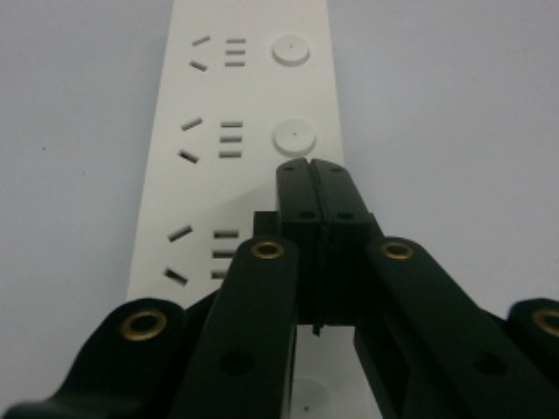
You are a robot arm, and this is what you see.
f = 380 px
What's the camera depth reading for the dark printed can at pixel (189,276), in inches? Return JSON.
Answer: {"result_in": null}
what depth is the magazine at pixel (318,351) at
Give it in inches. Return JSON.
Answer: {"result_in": null}
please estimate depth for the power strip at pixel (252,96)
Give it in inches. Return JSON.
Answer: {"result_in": 5.6}
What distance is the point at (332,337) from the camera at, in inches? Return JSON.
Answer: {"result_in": 3.5}
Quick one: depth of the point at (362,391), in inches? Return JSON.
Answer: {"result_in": 3.3}
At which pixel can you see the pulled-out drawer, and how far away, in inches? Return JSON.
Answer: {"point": null, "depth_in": null}
